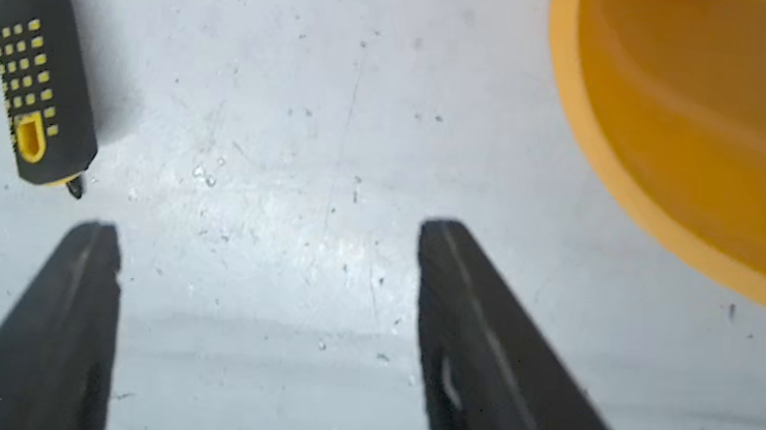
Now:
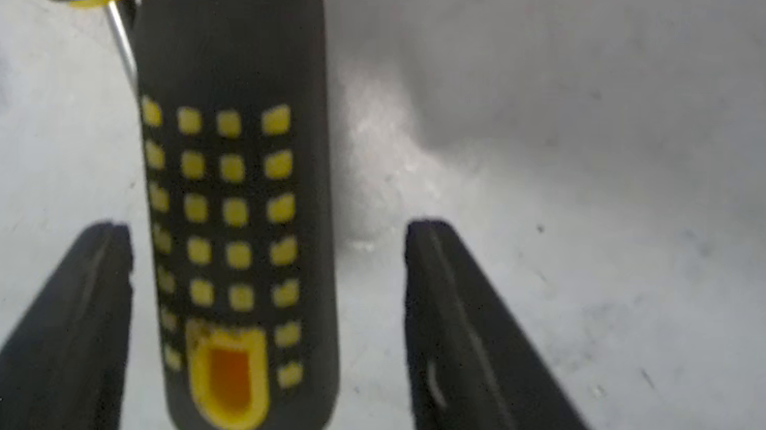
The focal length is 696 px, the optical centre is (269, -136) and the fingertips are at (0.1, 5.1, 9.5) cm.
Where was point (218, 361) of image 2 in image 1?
[26, 129]
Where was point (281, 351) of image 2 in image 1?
[48, 120]
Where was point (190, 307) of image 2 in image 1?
[14, 110]
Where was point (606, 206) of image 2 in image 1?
[195, 61]
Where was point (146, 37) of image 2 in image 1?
out of view
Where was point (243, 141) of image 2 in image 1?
[23, 35]
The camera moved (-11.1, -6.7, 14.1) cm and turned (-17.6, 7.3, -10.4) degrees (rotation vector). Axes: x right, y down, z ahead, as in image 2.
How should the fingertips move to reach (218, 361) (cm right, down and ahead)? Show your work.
Match in image 1: (26, 129)
Lens distortion: small
With the camera's turn undone = (26, 129) rotated by (17.6, -7.3, 10.4) degrees = (-87, -143)
Parallax in y = -143 - 361 = -504 px
Pixels from centre = -143 - (-136) = -7 px
Depth = (focal length × move down - pixels from centre × move ahead) / parallax = (696 × (-6.7) - (-7) × 14.1) / (-504) = (-4663.2 - (-98.7)) / (-504) = -4564.5 / (-504) = 9.1 cm
Right of the camera ≈ -0.7 cm
Down from the camera ≈ 6.0 cm
Offset = (right, down, depth) - fingertips = (-0.7, 6.0, 9.1) - (0.1, 5.1, 9.5) = (-0.8, 0.9, -0.4) cm
Would closing now pinch that exact spot? yes
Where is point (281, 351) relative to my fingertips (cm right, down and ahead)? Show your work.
Match in image 1: (48, 120)
Lens distortion: small
With the camera's turn undone = (48, 120) rotated by (17.6, -7.3, 10.4) degrees = (-63, -148)
Parallax in y = -148 - 351 = -499 px
Pixels from centre = -148 - (-136) = -12 px
Depth = (focal length × move down - pixels from centre × move ahead) / parallax = (696 × (-6.7) - (-12) × 14.1) / (-499) = (-4663.2 - (-169.2)) / (-499) = -4494 / (-499) = 9.0 cm
Right of the camera ≈ 0.2 cm
Down from the camera ≈ 5.9 cm
Offset = (right, down, depth) - fingertips = (0.2, 5.9, 9.0) - (0.1, 5.1, 9.5) = (0.1, 0.8, -0.5) cm
Would closing now pinch that exact spot? yes
